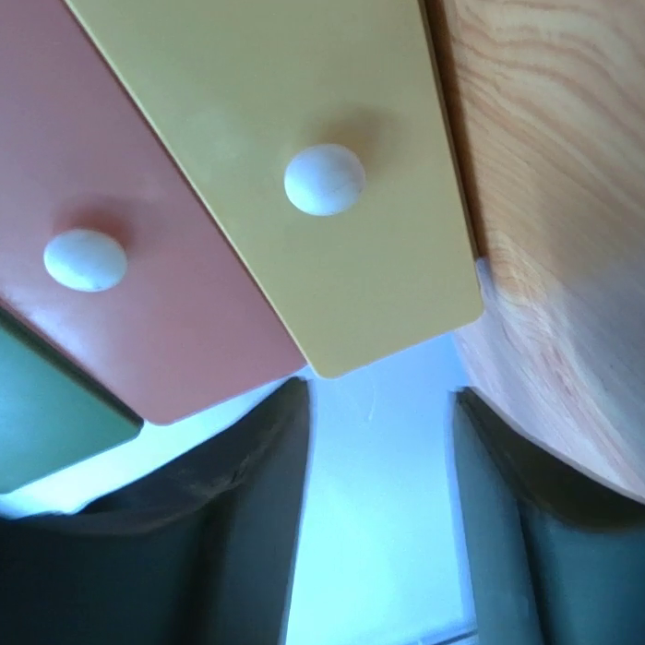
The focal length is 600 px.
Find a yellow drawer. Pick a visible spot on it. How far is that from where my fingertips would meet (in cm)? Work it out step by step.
Where the fingertips would meet: pixel (377, 395), depth ≈ 14.9 cm
Yellow drawer: pixel (268, 79), depth ≈ 13.3 cm
Ahead = object depth − fingertip depth = 13.3 − 14.9 = -1.6 cm
Right of the fingertips ≈ -2.4 cm
Down from the fingertips ≈ -7.2 cm
Distance = √(ahead² + right² + down²) = √((-1.6)² + (-2.4)² + (-7.2)²) = 7.8 cm
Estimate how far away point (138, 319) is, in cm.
19.4
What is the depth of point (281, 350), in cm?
22.3
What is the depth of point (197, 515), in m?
0.067
